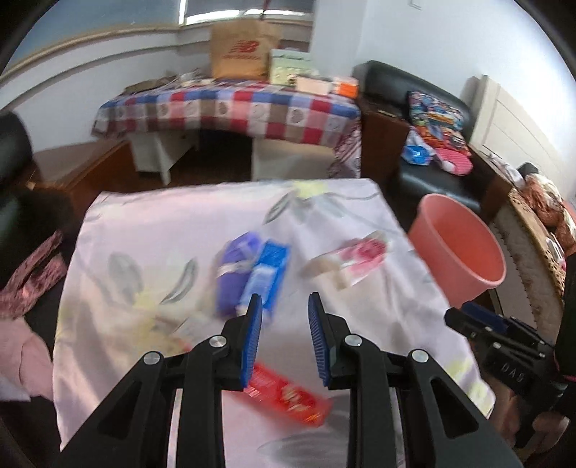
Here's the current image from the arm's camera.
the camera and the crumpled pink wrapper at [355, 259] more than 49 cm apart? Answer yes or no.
No.

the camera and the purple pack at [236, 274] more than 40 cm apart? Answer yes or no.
No.

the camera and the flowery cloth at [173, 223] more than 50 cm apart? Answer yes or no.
No.

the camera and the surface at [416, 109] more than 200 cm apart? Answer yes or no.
No.

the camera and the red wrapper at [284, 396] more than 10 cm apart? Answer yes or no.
Yes.

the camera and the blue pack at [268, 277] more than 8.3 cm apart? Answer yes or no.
Yes.

